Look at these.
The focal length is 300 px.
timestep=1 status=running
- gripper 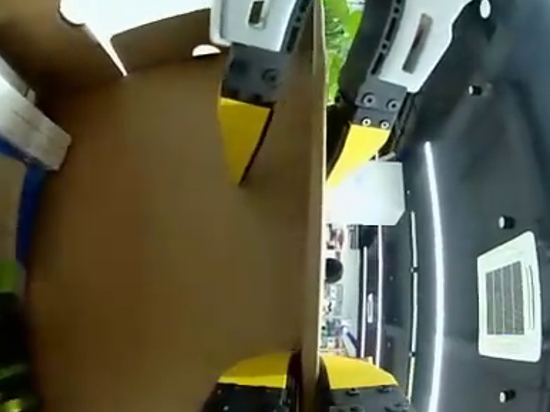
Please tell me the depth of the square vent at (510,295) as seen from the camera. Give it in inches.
69.3 inches

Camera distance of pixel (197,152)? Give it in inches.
6.5 inches

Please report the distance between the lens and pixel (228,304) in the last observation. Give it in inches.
5.3 inches

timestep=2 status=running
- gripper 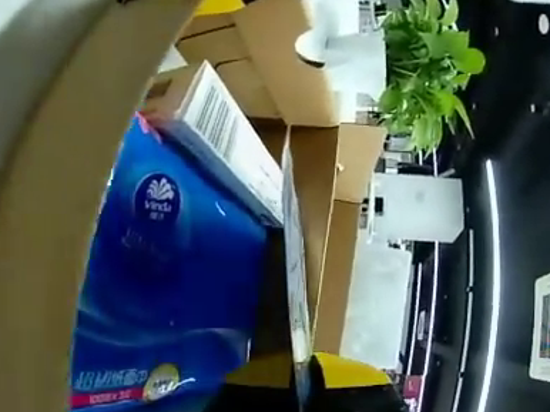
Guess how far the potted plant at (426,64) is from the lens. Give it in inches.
19.2 inches

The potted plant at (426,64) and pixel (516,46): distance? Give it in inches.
142.6 inches

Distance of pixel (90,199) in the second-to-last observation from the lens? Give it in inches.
6.6 inches

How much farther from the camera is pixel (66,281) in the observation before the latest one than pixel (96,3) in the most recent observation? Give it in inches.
2.0 inches

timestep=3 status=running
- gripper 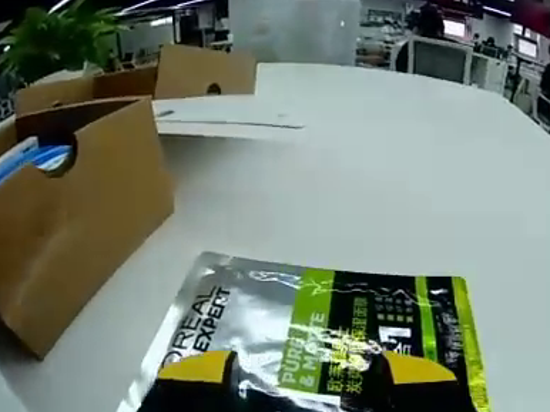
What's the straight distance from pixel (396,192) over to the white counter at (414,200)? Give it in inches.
0.7 inches

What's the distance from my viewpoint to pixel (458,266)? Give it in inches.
6.4 inches

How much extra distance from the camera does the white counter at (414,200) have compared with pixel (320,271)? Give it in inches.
2.2 inches

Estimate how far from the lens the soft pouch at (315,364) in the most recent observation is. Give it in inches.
4.8 inches

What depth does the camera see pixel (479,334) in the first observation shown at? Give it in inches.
82.4 inches

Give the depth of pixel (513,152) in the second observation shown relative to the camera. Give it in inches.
107.6 inches

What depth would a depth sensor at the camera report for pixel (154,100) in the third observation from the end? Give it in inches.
7.3 inches

